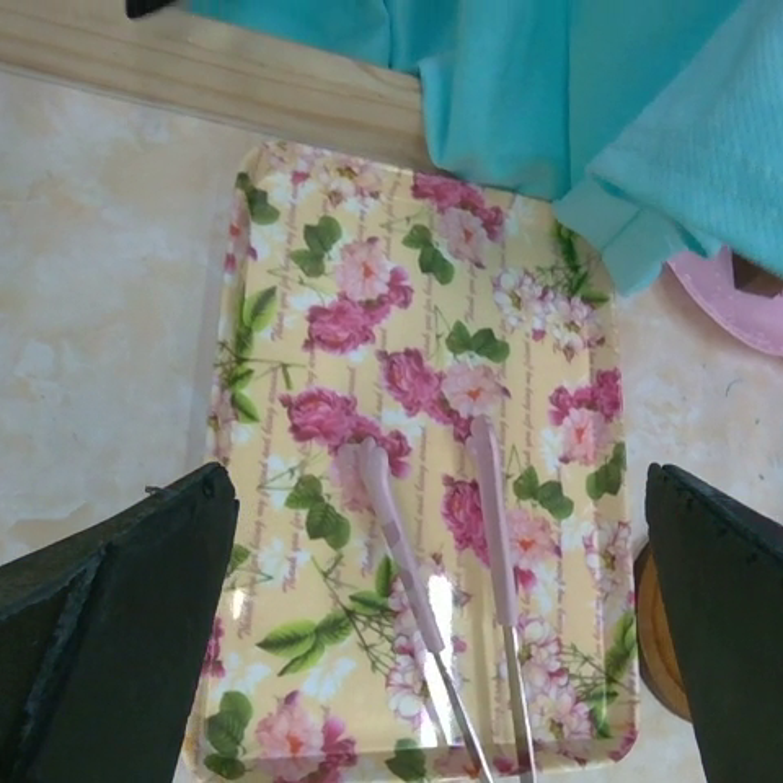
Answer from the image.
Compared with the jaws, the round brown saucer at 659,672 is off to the right.
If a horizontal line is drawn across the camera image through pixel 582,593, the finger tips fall above it.
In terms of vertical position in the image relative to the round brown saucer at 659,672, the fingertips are further up.
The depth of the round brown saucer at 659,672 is 359 millimeters.
